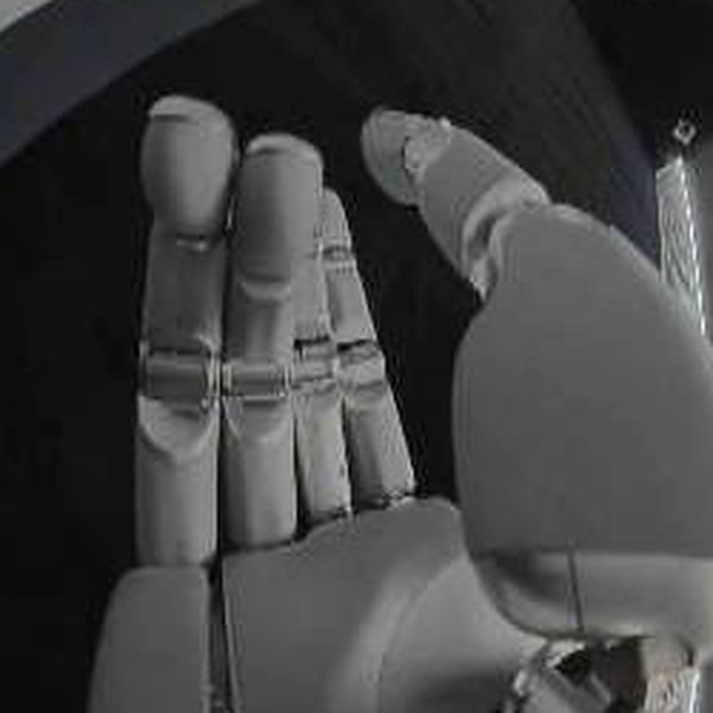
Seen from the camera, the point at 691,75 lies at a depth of 1.77m.
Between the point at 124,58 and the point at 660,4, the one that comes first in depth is the point at 124,58.
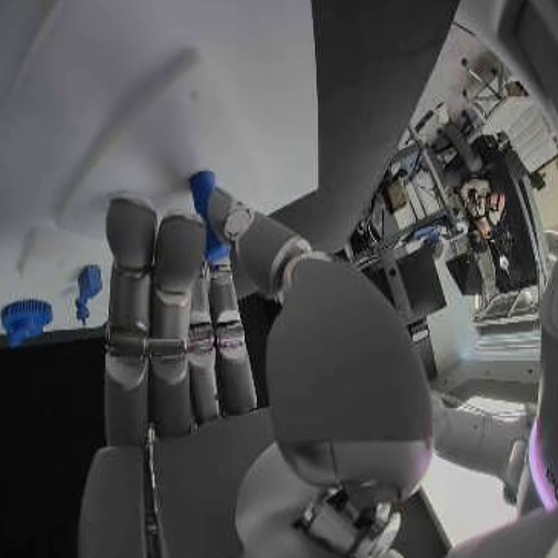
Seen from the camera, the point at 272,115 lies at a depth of 0.11m.
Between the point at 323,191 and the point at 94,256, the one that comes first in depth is the point at 94,256.
